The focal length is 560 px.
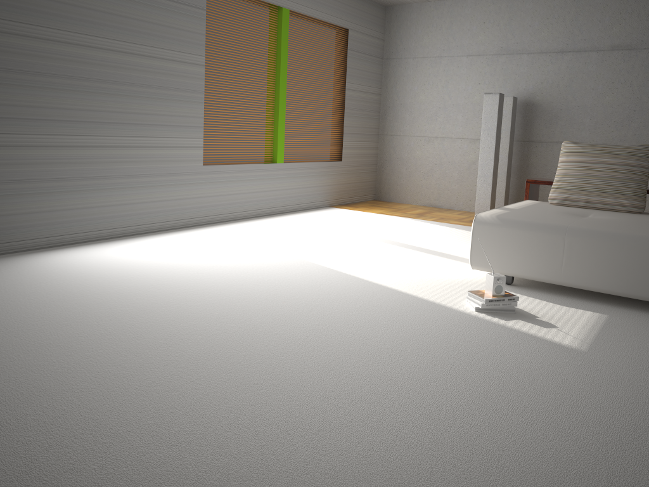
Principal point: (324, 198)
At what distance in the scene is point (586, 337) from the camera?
3.21 meters

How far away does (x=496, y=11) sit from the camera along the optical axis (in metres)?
8.02

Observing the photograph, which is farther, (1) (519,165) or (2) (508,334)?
(1) (519,165)

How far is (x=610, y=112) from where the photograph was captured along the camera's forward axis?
7286mm

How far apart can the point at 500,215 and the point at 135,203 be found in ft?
11.1

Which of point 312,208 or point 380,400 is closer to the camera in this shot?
point 380,400

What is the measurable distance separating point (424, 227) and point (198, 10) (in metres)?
3.56

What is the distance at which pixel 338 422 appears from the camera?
7.01 ft

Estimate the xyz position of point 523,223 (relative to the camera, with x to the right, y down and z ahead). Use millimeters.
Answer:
(1462, 183, 4124)

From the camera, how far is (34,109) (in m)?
4.56

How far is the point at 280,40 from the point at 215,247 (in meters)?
3.10

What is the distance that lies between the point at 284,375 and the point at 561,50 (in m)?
6.69

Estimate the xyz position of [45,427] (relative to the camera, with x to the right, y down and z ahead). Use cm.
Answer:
(-100, 82, 200)

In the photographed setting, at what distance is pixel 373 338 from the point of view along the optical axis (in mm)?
3021

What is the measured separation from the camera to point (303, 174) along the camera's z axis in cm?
766

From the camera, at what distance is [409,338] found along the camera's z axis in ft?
10.0

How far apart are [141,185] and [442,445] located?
13.9 ft

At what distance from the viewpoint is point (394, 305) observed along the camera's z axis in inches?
143

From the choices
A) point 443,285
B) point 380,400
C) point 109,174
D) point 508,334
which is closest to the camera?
point 380,400

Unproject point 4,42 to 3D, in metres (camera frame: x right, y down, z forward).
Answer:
(-2.46, -1.20, 4.31)

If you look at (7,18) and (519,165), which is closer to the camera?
(7,18)

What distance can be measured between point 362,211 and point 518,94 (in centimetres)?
275

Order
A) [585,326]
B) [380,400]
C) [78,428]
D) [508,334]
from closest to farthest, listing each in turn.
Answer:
[78,428] → [380,400] → [508,334] → [585,326]
